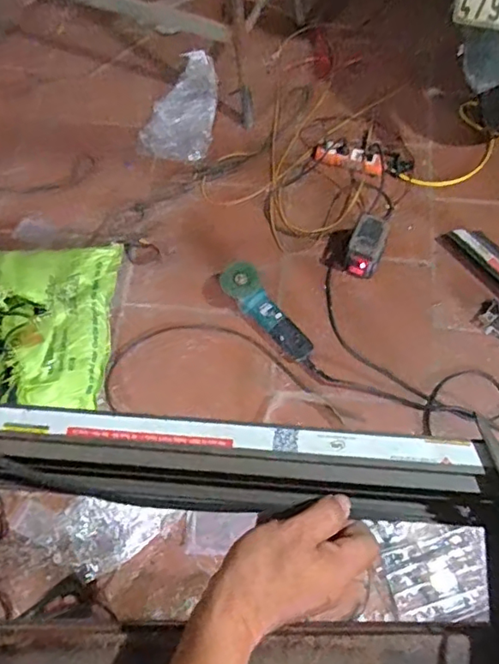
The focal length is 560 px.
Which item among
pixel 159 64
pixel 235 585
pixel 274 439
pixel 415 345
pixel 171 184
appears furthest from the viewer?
pixel 159 64

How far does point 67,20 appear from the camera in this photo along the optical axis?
5.892 ft

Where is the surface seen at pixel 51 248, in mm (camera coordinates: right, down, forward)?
(-526, -222, 1527)

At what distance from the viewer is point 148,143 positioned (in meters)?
1.647

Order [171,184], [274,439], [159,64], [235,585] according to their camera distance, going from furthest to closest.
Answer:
[159,64] > [171,184] > [274,439] > [235,585]

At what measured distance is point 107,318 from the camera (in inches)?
55.10

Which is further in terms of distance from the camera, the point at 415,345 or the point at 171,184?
the point at 171,184

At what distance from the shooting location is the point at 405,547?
3.848ft

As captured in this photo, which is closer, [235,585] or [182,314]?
[235,585]

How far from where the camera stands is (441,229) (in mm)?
1530

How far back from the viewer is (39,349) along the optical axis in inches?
52.40

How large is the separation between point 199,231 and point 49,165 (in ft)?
1.556

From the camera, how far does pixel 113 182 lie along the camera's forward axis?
160.9cm

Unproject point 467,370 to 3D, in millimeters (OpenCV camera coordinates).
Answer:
(536, 95, 1348)

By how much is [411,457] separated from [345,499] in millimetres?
63

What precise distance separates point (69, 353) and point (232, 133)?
31.44 inches

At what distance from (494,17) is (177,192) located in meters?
0.872

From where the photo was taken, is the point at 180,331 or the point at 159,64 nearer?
the point at 180,331

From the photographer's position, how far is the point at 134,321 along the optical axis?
4.678 feet

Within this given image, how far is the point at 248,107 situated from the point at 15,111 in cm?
71.0

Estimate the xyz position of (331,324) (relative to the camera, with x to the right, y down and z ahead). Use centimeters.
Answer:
(21.2, -1.9, 143.7)

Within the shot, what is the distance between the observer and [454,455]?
0.391 m

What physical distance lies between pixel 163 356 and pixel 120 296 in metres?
0.204
